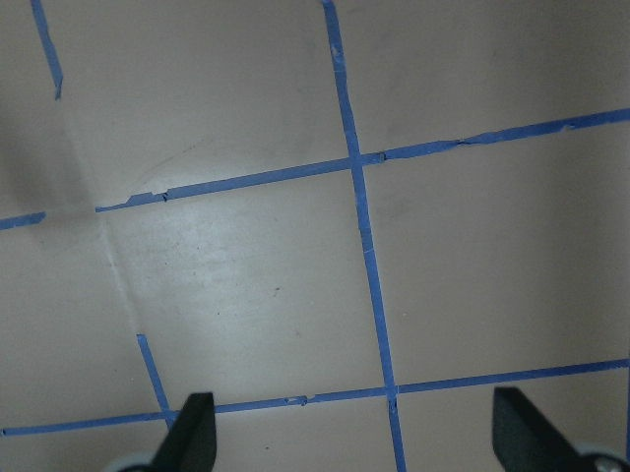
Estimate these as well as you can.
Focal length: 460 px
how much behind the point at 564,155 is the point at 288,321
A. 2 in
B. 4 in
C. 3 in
C
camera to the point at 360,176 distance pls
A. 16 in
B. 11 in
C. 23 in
A
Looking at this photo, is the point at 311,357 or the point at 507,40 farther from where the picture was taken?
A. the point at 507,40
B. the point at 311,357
B
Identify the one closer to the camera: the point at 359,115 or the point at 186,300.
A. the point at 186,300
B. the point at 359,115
B
